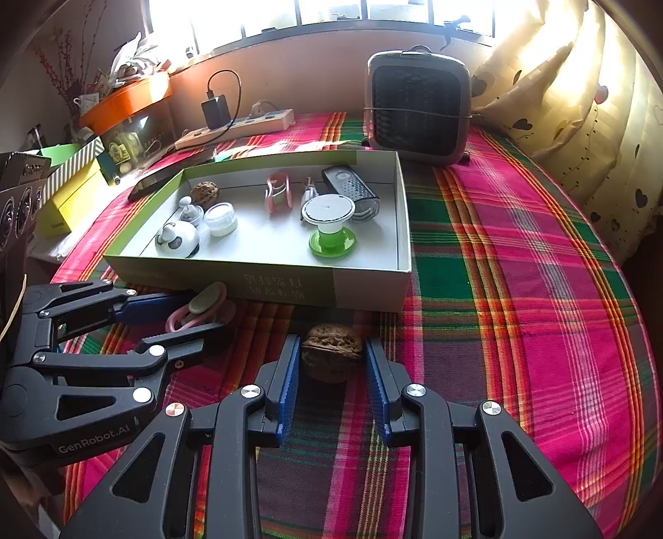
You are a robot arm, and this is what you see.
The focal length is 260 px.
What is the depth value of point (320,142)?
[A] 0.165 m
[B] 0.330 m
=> B
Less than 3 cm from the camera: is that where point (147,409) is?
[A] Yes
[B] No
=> B
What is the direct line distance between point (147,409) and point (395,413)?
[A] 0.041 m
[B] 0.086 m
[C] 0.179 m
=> B
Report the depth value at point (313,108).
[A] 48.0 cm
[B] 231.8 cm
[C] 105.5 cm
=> A
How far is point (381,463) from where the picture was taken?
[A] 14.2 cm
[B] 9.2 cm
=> B
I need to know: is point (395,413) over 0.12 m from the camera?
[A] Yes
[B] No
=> B
